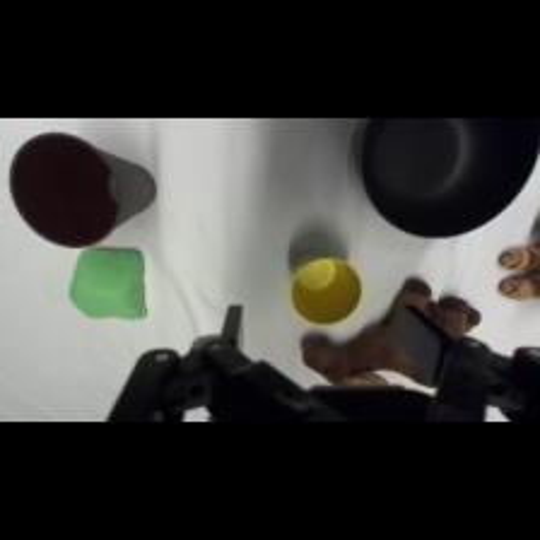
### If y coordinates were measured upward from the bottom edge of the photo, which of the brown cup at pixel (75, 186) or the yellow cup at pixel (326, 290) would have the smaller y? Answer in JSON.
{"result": "the yellow cup"}

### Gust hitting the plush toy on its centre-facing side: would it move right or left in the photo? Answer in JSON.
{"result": "right"}

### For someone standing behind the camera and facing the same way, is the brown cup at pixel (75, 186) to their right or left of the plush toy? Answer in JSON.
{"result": "left"}

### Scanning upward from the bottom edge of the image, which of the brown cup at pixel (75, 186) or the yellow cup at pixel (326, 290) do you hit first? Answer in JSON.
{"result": "the yellow cup"}

